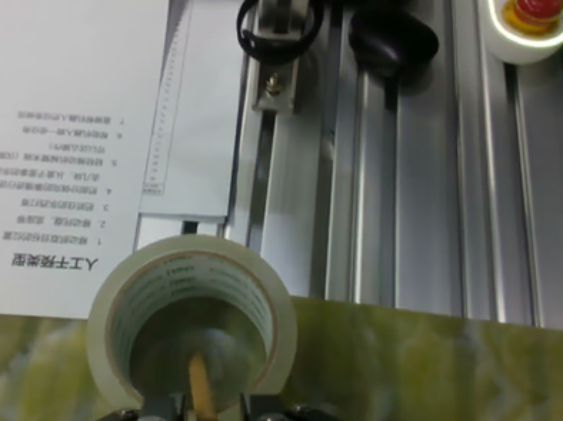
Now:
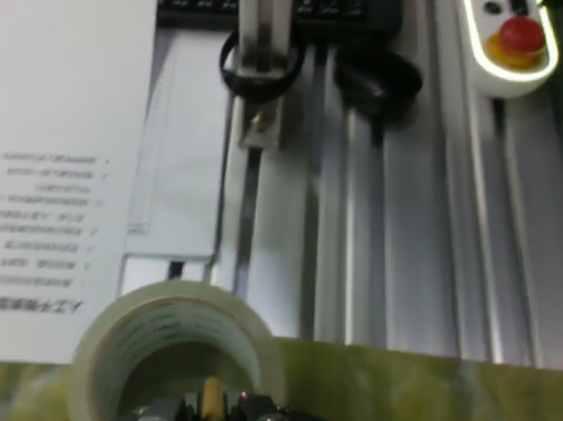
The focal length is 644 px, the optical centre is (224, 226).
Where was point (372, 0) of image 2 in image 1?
out of view
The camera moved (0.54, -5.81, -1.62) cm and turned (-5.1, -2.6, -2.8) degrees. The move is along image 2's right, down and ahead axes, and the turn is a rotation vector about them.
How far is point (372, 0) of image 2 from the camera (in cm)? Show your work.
Same point in image 1: out of view, so can't triangulate
Depth by eye ≈ 45.7 cm
